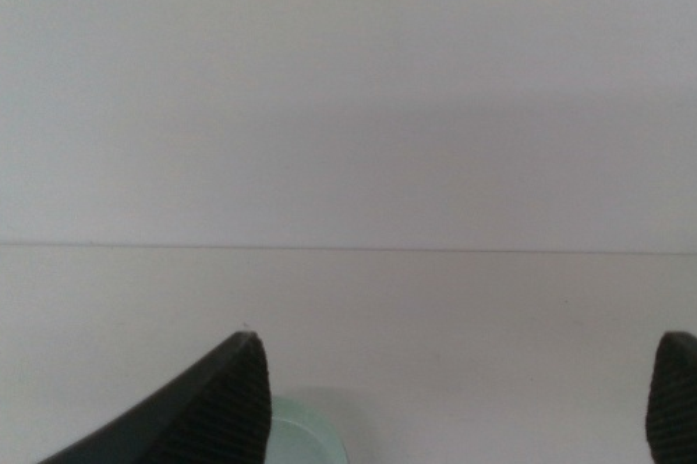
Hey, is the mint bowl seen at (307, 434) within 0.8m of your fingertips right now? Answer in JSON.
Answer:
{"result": true}
